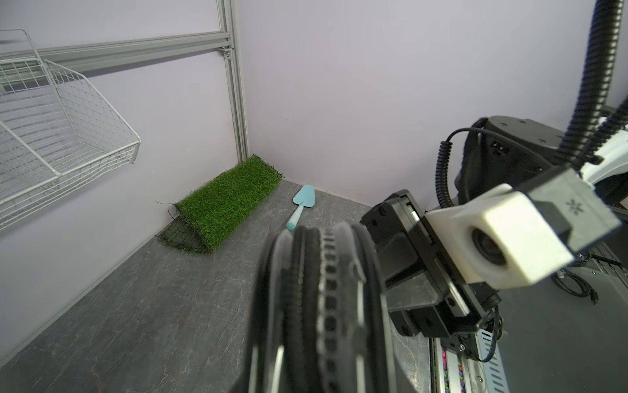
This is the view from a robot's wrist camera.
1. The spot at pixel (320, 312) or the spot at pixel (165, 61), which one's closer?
The spot at pixel (320, 312).
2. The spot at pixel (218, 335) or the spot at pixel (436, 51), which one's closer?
The spot at pixel (218, 335).
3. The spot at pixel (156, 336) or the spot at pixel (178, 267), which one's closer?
The spot at pixel (156, 336).
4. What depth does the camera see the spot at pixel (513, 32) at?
About 458 mm.
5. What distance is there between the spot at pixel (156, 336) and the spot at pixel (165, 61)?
About 559 mm.
